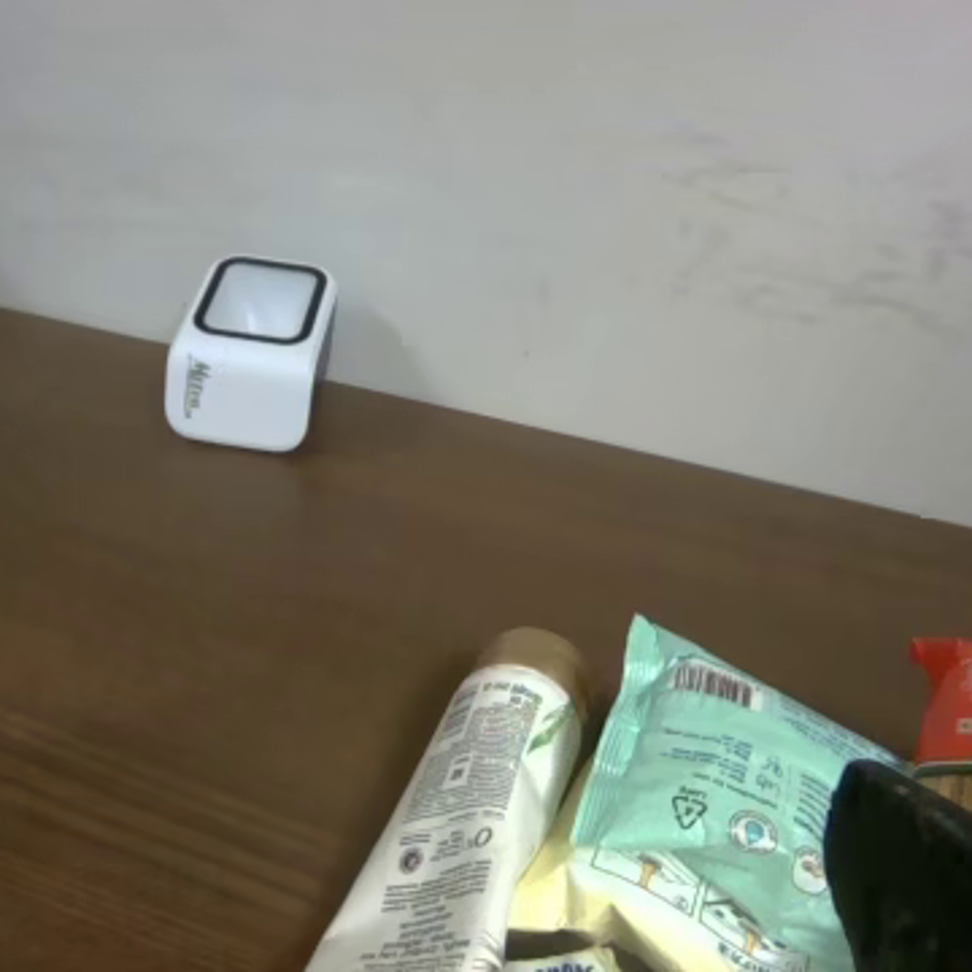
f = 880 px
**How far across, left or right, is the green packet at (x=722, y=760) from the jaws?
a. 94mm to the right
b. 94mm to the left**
a

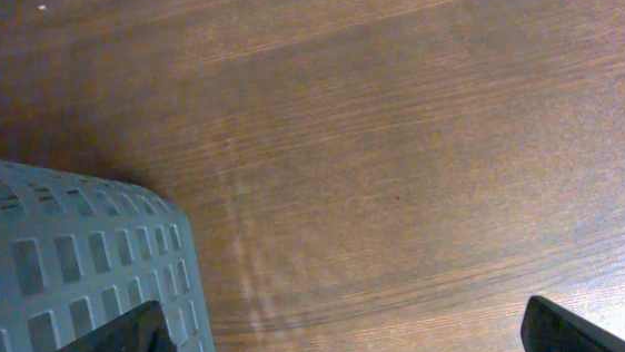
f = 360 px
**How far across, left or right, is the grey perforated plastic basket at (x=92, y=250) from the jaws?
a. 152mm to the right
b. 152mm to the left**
b

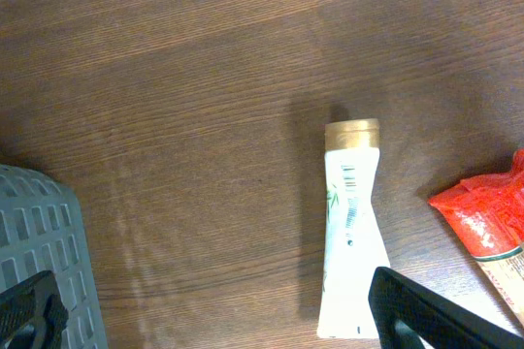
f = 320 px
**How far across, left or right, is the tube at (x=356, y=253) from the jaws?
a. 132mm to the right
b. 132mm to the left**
a

